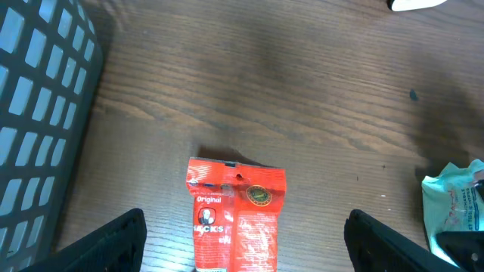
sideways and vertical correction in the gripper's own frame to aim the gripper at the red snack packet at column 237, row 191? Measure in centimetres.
0.6 centimetres left, then 9.2 centimetres down.
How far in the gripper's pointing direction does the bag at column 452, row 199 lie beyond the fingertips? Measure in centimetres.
13.6 centimetres.
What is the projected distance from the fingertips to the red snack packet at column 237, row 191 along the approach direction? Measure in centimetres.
13.4 centimetres forward.
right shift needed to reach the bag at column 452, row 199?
yes
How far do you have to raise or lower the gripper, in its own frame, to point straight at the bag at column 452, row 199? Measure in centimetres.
10.5 centimetres down.
